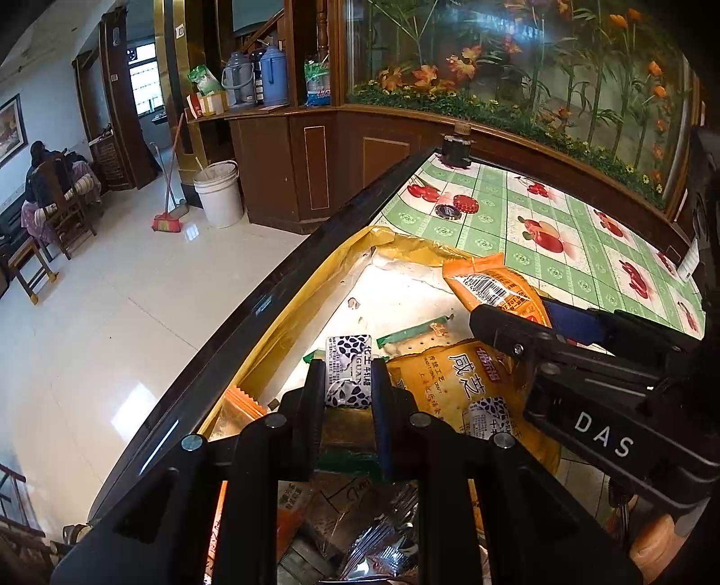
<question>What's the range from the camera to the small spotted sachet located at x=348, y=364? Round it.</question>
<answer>~12 centimetres</answer>
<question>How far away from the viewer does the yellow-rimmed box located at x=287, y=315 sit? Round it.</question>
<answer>~17 centimetres</answer>
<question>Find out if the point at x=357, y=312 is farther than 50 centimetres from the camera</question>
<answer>no</answer>
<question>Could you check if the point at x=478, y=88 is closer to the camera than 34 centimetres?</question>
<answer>no</answer>
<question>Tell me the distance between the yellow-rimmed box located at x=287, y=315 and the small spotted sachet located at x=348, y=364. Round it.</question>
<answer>~6 centimetres</answer>
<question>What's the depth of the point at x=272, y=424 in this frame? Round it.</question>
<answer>~7 centimetres</answer>
